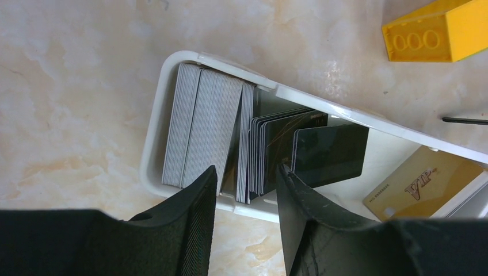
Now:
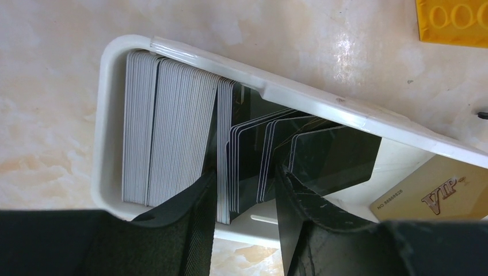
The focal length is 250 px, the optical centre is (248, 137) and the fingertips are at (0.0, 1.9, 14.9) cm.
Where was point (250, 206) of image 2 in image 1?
[268, 191]
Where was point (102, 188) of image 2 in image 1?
[148, 172]
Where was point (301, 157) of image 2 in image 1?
[303, 148]
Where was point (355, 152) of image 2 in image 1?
[346, 148]
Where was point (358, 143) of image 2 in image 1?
[349, 141]
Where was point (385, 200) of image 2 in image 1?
[376, 194]
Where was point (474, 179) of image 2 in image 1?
[444, 168]
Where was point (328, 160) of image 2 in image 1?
[325, 152]
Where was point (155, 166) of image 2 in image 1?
[191, 151]
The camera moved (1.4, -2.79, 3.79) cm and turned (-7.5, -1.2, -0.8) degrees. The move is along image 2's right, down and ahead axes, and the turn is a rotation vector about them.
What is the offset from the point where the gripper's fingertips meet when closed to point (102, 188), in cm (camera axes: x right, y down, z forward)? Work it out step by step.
Match in image 1: (148, 172)
Lens distortion: small
Corrected for the turn = (148, 172) rotated by (7.5, 1.2, 0.8) degrees = (155, 138)
Shift in x = 155 - 102 = 53 px
Pixels from centre = 155 - 248 = -93 px
Depth = (focal length * move right - pixels from centre * move ahead) / shift = (250 * 1.4 - (-93) * 3.79) / 53 = (350 - (-352.47)) / 53 = 702.47 / 53 = 13.3 cm
Right of the camera = (x - centre x) * depth / focal length = (102 - 248) * 13.3 / 250 = -7.8 cm
Down from the camera = (y - centre y) * depth / focal length = (188 - 137) * 13.3 / 250 = 2.7 cm
Offset = (right, down, depth) - fingertips = (-7.8, 2.7, 13.3) - (0.0, 1.9, 14.9) = (-7.8, 0.8, -1.6) cm
Would closing now pinch that exact spot? no
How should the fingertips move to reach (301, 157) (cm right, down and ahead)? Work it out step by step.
Match in image 1: (303, 148)
Lens distortion: small
Corrected for the turn = (303, 148) rotated by (7.5, 1.2, 0.8) degrees = (309, 116)
Shift in y = 116 - 157 = -41 px
Pixels from centre = 116 - 137 = -21 px
Depth = (focal length * move down - pixels from centre * move ahead) / shift = (250 * (-2.79) - (-21) * 3.79) / (-41) = (-697.5 - (-79.59)) / (-41) = -617.91 / (-41) = 15.1 cm
Right of the camera = (x - centre x) * depth / focal length = (301 - 248) * 15.1 / 250 = 3.2 cm
Down from the camera = (y - centre y) * depth / focal length = (157 - 137) * 15.1 / 250 = 1.2 cm
Offset = (right, down, depth) - fingertips = (3.2, 1.2, 15.1) - (0.0, 1.9, 14.9) = (3.2, -0.7, 0.2) cm
Would closing now pinch that exact spot? maybe
